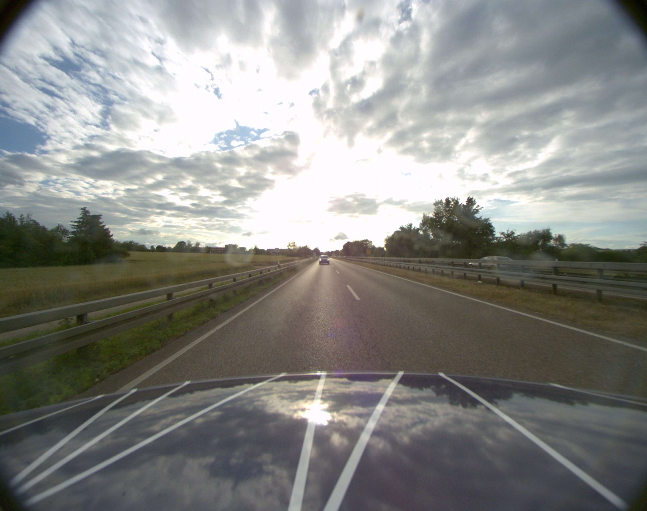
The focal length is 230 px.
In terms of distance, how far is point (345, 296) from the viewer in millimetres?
9126

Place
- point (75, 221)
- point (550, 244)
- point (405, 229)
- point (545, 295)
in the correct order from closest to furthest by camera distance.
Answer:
point (545, 295), point (75, 221), point (405, 229), point (550, 244)

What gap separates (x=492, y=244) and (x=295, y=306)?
30.6m

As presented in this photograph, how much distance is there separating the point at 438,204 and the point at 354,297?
1408 inches

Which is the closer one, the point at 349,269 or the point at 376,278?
the point at 376,278

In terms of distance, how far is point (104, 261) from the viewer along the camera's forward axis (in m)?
38.1

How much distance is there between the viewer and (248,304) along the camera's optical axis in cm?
835

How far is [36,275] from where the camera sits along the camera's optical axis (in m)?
18.7

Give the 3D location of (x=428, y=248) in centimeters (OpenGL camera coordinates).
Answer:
(2056, 197, -4479)

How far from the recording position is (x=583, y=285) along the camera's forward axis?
6956 millimetres

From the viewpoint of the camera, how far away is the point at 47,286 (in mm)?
12650

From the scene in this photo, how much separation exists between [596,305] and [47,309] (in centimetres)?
2147

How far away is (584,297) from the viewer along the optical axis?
8050 millimetres

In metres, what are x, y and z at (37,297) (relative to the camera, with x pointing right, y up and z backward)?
(-13.76, -1.90, -10.89)

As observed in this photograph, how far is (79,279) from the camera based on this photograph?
1554cm

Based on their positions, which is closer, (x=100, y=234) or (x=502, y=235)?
(x=502, y=235)

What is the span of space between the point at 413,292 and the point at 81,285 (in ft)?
58.8

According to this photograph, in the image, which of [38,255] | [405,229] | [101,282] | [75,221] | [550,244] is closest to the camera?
[101,282]

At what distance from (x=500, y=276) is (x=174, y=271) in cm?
2674

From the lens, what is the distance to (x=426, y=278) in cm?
1488

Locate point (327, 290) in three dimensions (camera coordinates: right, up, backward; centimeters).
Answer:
(11, -153, -1087)

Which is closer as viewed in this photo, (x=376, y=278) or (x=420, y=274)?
(x=376, y=278)

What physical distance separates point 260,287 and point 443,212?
112 feet
